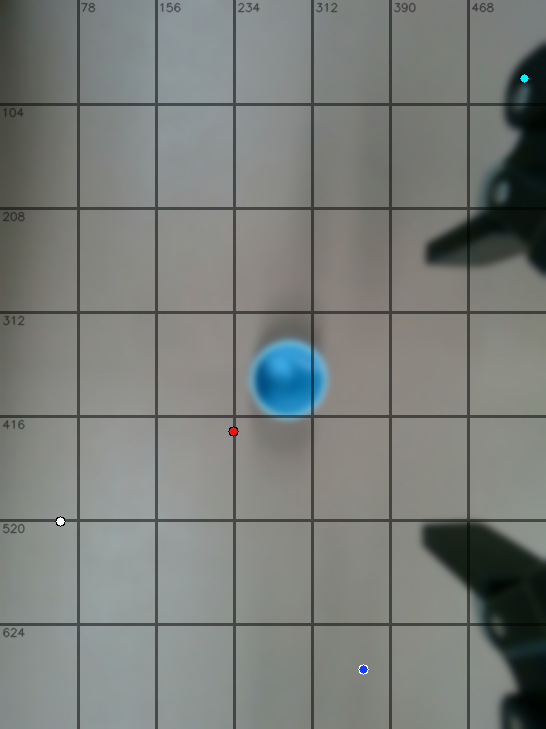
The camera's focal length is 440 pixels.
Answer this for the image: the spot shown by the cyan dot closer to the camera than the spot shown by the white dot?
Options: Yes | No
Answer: Yes
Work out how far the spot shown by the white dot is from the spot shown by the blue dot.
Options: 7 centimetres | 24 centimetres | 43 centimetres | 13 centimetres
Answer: 43 centimetres
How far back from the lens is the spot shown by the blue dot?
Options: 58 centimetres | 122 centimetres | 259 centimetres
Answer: 58 centimetres
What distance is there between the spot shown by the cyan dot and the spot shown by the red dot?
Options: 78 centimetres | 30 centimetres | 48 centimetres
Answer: 48 centimetres
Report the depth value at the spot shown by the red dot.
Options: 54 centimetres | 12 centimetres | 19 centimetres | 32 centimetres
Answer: 54 centimetres
